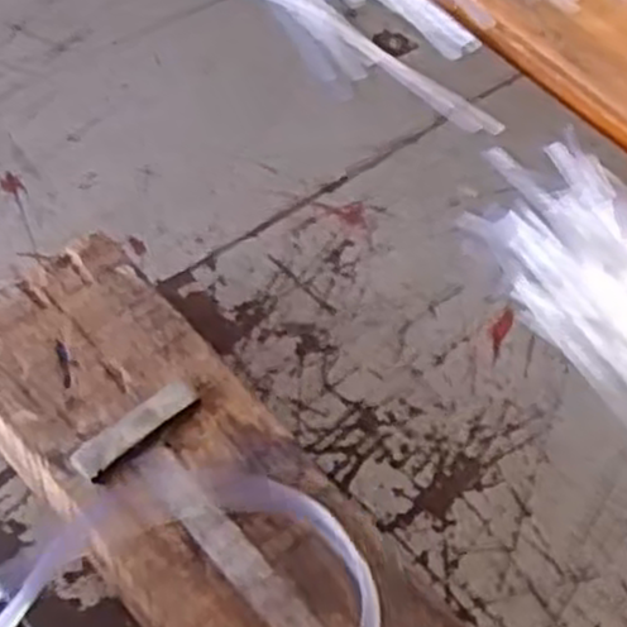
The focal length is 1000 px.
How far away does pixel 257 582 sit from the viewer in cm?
30.7

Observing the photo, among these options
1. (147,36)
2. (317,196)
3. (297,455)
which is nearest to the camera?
(297,455)

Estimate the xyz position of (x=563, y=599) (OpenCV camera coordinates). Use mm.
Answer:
(90, 102, 364)

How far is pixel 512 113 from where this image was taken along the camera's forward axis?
51.2cm

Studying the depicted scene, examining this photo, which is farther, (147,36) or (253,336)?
(147,36)

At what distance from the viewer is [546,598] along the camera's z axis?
1.193 ft

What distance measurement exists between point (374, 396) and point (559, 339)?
8.6 centimetres

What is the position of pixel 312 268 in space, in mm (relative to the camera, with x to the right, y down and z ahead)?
(0, -20, 437)

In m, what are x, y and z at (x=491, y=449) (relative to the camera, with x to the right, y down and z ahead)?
(0.070, 0.053, 0.395)

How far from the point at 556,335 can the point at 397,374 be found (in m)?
0.07

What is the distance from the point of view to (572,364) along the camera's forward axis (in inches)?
16.55

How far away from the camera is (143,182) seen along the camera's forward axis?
45.1 cm

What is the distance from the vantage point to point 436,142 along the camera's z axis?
0.49 m

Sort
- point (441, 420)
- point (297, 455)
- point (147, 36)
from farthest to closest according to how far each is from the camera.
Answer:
1. point (147, 36)
2. point (441, 420)
3. point (297, 455)

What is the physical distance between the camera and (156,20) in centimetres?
52.0

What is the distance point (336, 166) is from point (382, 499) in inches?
6.56

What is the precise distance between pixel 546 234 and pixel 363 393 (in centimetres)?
12.2

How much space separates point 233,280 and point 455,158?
13.2 cm

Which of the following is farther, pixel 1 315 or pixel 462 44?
pixel 462 44

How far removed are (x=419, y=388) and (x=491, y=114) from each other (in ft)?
0.57

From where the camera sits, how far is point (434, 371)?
1.357 ft

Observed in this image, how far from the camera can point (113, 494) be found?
12.50 inches

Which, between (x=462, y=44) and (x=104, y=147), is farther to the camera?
(x=462, y=44)
